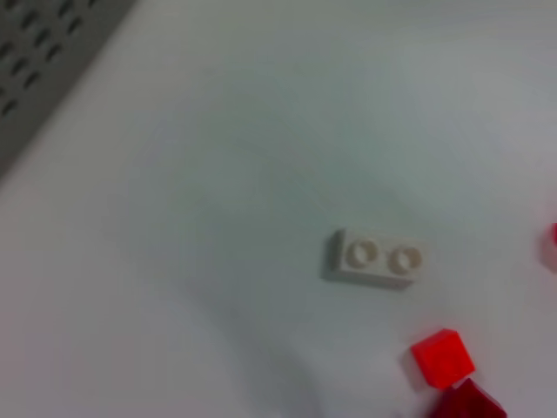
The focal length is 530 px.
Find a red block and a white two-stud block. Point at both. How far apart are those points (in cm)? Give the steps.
Red block: at (444, 360), depth: about 18.9 cm
White two-stud block: at (381, 260), depth: about 18.8 cm
Gap across the image: about 4.2 cm
Depth gap = 18.9 - 18.8 = 0.1 cm
Straight-line distance = sqrt(gap across the image^2 + depth gap^2) = sqrt(4.2^2 + 0.1^2) = 4.2 cm
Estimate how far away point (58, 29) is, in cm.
14.7
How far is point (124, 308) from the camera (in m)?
0.185
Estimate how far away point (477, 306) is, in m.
0.200
